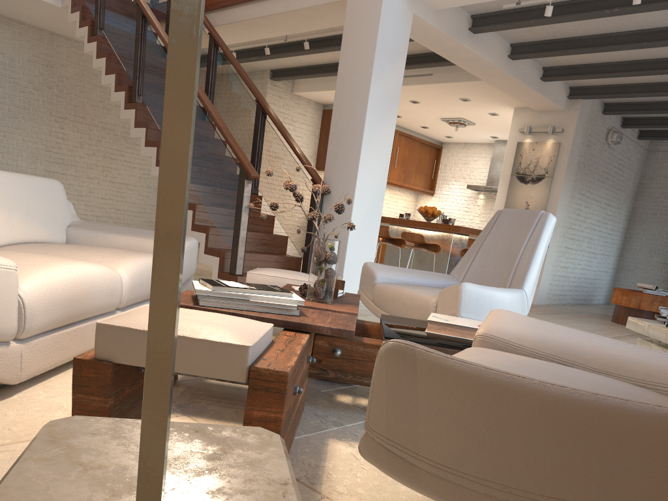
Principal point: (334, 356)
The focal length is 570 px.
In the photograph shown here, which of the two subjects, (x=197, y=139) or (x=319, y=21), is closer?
(x=197, y=139)

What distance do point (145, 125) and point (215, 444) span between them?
247 inches

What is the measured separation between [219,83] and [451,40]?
103 inches

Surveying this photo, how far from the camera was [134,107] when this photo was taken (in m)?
6.09

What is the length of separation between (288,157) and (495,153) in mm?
6933

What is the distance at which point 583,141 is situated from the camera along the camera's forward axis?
828cm

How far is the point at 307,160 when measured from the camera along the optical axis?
225 inches

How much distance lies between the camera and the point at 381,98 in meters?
5.31

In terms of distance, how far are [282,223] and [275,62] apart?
169 inches

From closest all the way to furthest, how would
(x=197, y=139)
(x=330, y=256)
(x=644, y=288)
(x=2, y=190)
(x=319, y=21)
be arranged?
(x=330, y=256) → (x=2, y=190) → (x=197, y=139) → (x=319, y=21) → (x=644, y=288)

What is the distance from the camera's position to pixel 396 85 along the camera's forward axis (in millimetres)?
5402

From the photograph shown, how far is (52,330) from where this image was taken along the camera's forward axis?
2.14 m

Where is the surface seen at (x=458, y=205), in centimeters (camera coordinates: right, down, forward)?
(271, -329, 1236)

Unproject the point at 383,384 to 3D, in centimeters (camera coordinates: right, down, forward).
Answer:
(9, 5, 107)

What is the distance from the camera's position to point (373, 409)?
3.57 ft

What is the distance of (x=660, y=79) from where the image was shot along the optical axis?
7.05 meters

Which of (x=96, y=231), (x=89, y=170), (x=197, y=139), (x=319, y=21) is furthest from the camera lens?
(x=89, y=170)

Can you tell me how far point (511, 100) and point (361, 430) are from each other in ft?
25.1

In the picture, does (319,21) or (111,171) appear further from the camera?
(111,171)

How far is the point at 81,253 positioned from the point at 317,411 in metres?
1.44

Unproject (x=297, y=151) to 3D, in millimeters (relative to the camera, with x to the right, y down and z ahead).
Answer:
(-371, -2070, 5728)

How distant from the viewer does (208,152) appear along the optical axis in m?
5.32
